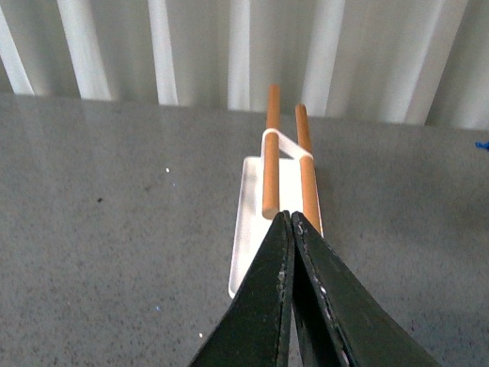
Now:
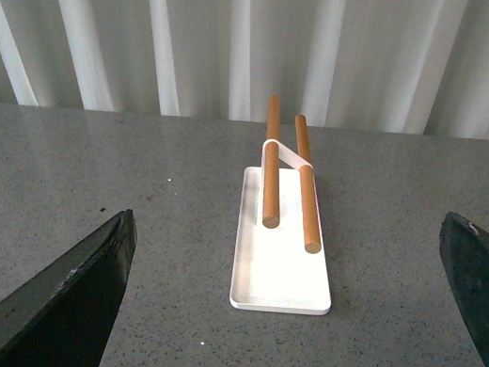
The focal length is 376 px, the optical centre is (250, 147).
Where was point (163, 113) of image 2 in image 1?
[161, 102]
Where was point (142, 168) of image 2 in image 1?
[140, 159]
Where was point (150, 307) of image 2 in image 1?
[148, 298]
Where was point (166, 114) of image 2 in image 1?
[165, 103]
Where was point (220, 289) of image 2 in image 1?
[219, 280]
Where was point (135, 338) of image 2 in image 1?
[133, 330]
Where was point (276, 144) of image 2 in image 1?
[275, 134]
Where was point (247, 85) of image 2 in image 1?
[247, 74]
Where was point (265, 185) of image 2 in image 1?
[265, 176]
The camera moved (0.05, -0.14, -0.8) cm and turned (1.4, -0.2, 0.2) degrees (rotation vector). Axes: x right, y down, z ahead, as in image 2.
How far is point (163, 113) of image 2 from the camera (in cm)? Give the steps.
Same point in image 1: (161, 102)
Lens distortion: small
Corrected for the turn = (161, 102) rotated by (-1.4, 0.2, -0.2) degrees = (162, 112)
Disparity in x = 162 − 163 = -1 px, too small to triangulate
Depth by eye ≈ 76.2 cm
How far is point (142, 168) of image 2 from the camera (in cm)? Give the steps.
Same point in image 1: (140, 159)
Lens distortion: small
Corrected for the turn = (140, 159) rotated by (-1.4, 0.2, -0.2) degrees = (141, 169)
Disparity in x = 141 − 142 = -1 px, too small to triangulate
Depth by eye ≈ 59.2 cm
